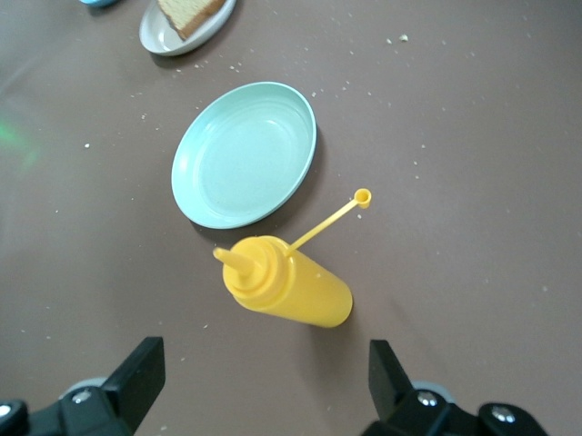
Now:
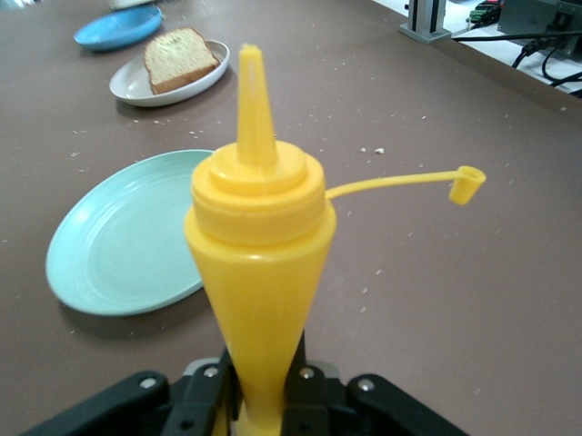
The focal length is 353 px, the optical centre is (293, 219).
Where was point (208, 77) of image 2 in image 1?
[227, 7]
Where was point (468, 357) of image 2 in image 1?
[500, 190]
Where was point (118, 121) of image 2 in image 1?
[163, 75]
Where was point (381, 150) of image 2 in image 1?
[405, 37]
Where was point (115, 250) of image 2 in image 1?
[217, 183]
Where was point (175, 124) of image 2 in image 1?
[214, 64]
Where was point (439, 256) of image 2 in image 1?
[470, 121]
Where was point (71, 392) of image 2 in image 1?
hidden
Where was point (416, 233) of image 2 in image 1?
[448, 107]
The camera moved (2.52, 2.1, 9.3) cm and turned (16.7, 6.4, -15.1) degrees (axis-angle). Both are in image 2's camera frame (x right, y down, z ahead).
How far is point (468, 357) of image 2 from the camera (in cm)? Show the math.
Same point in image 1: (500, 190)
Lens distortion: small
With the camera's turn undone = (500, 190) rotated by (-16.7, -6.4, 15.1) degrees = (444, 341)
Disparity in x = 444 − 468 = -24 px
Pixels from centre = 444 − 293 = 151 px
Depth = (focal length × move right − pixels from centre × move ahead) ÷ disparity = (353 × 2.52 − 151 × 9.3) ÷ (-24) = (889.56 − 1404.3) ÷ (-24) = -514.74 ÷ (-24) = 21.4 cm
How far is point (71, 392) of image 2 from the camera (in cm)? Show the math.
Same point in image 1: hidden, so can't triangulate
Estimated depth ≈ 25.2 cm
